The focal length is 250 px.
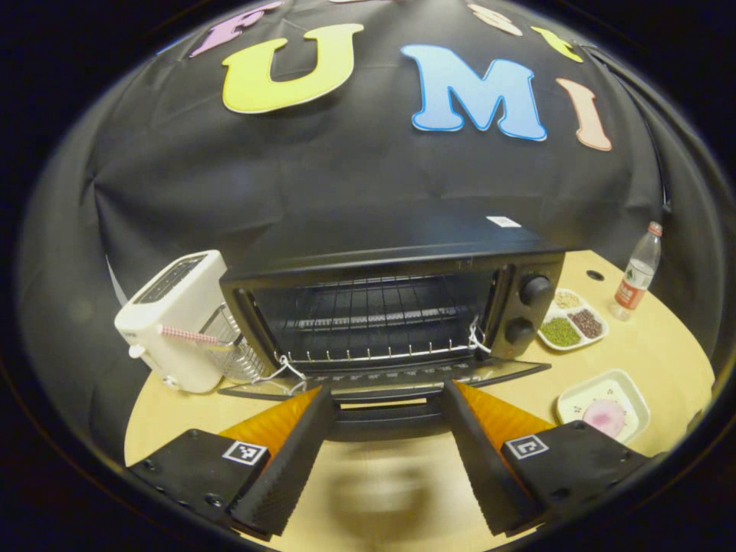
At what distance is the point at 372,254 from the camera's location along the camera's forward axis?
0.209 metres

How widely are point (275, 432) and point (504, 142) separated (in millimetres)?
632

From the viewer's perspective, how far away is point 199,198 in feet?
1.481

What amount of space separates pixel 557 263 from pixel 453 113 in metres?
0.422

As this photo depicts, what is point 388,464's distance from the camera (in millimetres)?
179

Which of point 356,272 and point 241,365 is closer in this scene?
point 356,272

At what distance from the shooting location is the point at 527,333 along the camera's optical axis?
0.720ft

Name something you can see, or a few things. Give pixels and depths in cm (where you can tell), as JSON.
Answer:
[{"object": "black electric oven", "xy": [395, 253], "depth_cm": 20.6}, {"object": "water bottle", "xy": [636, 272]}, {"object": "wire basket", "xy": [226, 349]}, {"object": "white toaster", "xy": [172, 322], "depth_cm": 23.9}, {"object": "wooden table", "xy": [655, 360]}, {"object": "wire rack", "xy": [379, 318]}]

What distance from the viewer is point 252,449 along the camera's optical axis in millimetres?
63

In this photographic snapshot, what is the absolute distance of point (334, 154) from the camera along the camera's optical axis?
0.433 meters

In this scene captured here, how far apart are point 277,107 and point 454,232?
1.466ft

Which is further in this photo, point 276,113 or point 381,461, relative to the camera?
point 276,113

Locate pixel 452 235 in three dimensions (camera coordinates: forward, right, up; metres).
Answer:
(0.235, 0.085, 0.047)

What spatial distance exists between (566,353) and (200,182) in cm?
80.4

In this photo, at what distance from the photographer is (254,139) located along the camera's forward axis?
1.302 ft

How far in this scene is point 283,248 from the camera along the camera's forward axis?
0.829 ft

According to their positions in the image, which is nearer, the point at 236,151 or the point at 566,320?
the point at 566,320

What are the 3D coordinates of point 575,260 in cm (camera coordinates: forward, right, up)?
(50.3, 57.7, 5.4)
